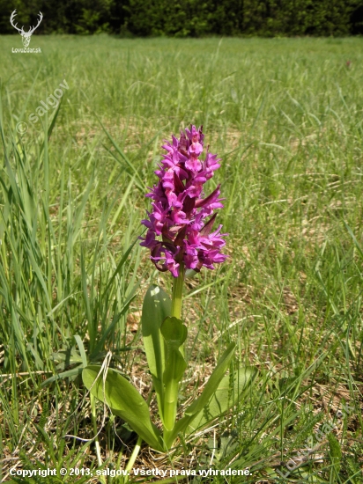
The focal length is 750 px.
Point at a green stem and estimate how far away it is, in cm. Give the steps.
Location: (173, 385)
Edge pixels: (166, 440), (181, 262)
Apparent size = √((181 - 166)² + (440 - 262)²) = 179 px
Physical size ≈ 10.5 cm
Distance = focal length × physical size / apparent size = 750 × 10.5 / 179 = 44.0 cm
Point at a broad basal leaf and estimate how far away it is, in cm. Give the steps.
Location: (203, 396)
Edge pixels: (167, 447), (234, 344)
Apparent size = √((234 - 167)² + (447 - 344)²) = 123 px
Physical size ≈ 7.0 cm
Distance = focal length × physical size / apparent size = 750 × 7.0 / 123 = 42.7 cm
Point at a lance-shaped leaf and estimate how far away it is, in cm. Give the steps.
Location: (153, 335)
Edge pixels: (153, 286), (162, 418)
Apparent size = √((162 - 153)² + (418 - 286)²) = 132 px
Physical size ≈ 8.1 cm
Distance = focal length × physical size / apparent size = 750 × 8.1 / 132 = 46.0 cm
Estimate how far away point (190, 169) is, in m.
0.417
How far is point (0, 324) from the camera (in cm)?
49.0
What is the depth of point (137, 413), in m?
0.441
